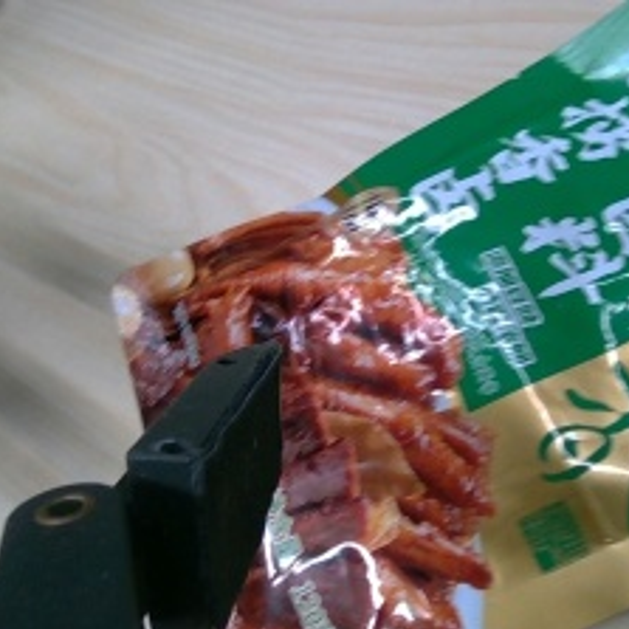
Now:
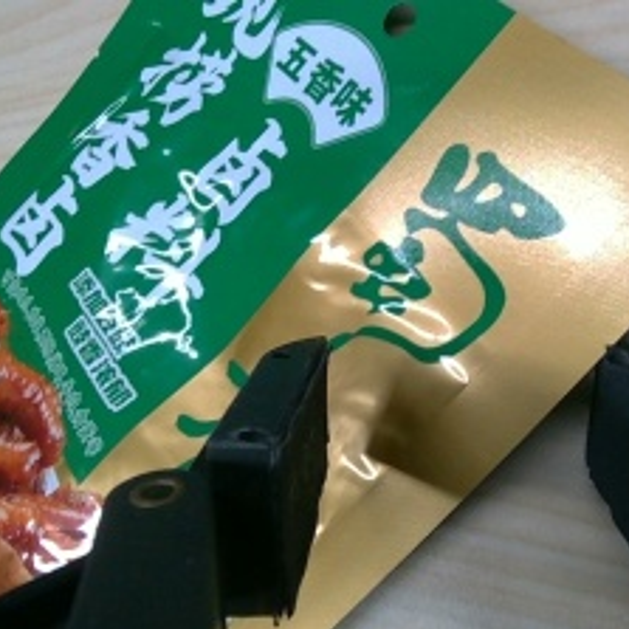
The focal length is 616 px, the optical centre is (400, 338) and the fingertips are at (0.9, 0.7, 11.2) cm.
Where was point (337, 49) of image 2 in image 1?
out of view
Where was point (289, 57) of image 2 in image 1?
out of view
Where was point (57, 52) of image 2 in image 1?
[460, 58]
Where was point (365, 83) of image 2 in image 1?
out of view
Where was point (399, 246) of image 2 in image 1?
out of view
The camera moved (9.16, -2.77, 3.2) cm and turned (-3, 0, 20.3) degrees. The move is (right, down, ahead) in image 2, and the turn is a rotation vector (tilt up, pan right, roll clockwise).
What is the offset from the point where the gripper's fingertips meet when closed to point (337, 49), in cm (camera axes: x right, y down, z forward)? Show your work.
In image 1: out of view, so can't triangulate
Estimated depth ≈ 13.9 cm
Right of the camera = (x − centre x) × depth / focal length = (337 − 400) × 13.9 / 616 = -1.4 cm
Down from the camera = (y − centre y) × depth / focal length = (49 − 338) × 13.9 / 616 = -6.5 cm
Offset = (right, down, depth) − fingertips = (-1.4, -6.5, 13.9) − (0.9, 0.7, 11.2) = (-2.3, -7.2, 2.7) cm
Would closing now pinch that exact spot? no
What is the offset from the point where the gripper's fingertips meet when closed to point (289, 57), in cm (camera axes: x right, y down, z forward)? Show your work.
In image 1: out of view, so can't triangulate
Estimated depth ≈ 14.4 cm
Right of the camera = (x − centre x) × depth / focal length = (289 − 400) × 14.4 / 616 = -2.6 cm
Down from the camera = (y − centre y) × depth / focal length = (57 − 338) × 14.4 / 616 = -6.6 cm
Offset = (right, down, depth) − fingertips = (-2.6, -6.6, 14.4) − (0.9, 0.7, 11.2) = (-3.5, -7.3, 3.2) cm
Would closing now pinch that exact spot? no
